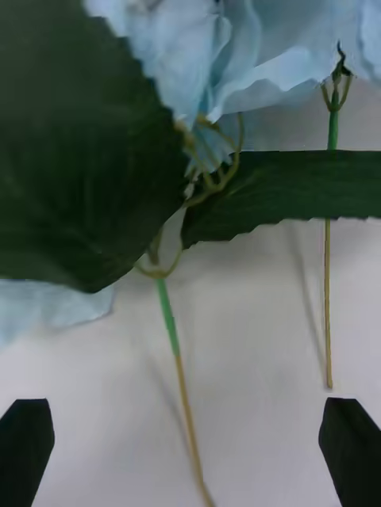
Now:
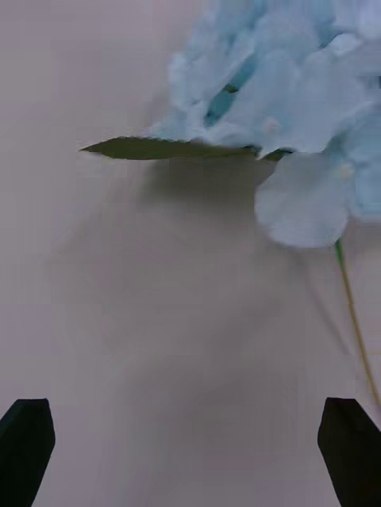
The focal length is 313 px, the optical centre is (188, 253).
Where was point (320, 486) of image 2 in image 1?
[243, 430]
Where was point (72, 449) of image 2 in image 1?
out of view
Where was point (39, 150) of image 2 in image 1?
out of view
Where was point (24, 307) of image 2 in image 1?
out of view
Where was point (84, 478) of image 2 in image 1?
out of view
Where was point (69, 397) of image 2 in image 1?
out of view
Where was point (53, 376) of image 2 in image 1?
out of view
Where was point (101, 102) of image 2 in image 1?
out of view
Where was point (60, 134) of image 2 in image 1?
out of view
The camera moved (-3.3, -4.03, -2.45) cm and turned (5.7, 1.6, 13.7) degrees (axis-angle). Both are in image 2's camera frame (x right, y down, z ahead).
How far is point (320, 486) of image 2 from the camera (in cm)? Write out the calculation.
Same point in image 1: (243, 430)
Lens distortion: too large to triangulate
Depth by eye ≈ 22.0 cm
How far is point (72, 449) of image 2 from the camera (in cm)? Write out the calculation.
Same point in image 1: out of view, so can't triangulate
Depth by eye ≈ 18.1 cm
